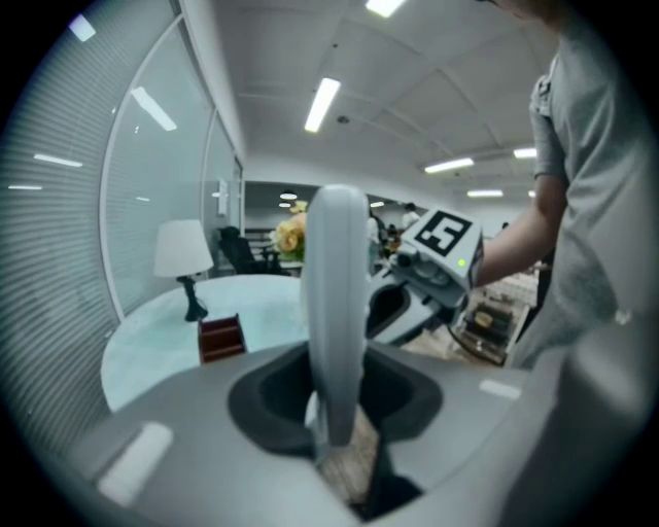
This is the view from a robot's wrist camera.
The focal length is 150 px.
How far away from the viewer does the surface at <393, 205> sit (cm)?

That's 488.8 centimeters.

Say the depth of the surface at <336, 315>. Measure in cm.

Somewhere near 6.1 centimeters.

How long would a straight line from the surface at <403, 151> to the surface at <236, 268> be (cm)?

They're about 492.4 centimeters apart.

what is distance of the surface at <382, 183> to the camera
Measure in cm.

Around 382.8 centimeters.

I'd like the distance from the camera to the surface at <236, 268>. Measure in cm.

Maybe 159.9 centimeters.

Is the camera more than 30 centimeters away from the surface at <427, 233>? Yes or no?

No.

